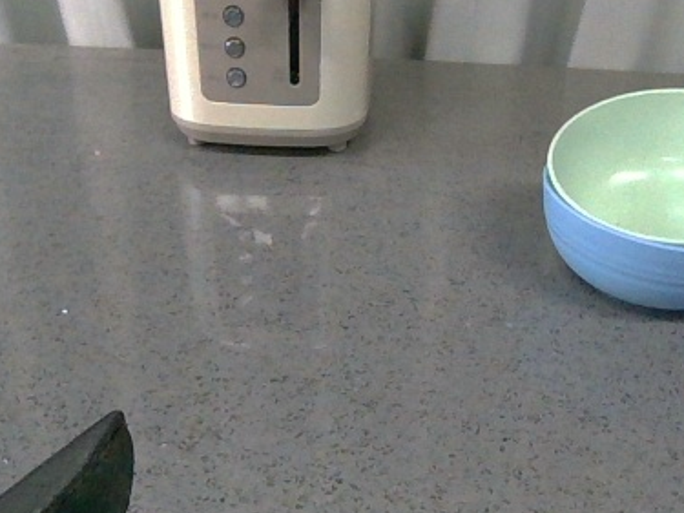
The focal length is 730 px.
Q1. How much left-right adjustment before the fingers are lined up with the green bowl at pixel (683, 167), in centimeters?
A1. Right 18.5 centimeters

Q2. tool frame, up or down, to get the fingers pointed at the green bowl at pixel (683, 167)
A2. Down

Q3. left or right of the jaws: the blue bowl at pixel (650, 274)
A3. Right

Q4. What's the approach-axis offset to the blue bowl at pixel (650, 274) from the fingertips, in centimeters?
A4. Around 23.2 centimeters

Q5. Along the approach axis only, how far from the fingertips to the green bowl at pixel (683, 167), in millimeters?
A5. Around 335 millimeters

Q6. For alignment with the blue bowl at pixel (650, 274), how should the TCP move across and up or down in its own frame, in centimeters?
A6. Right 13.3 centimeters; down 10.3 centimeters

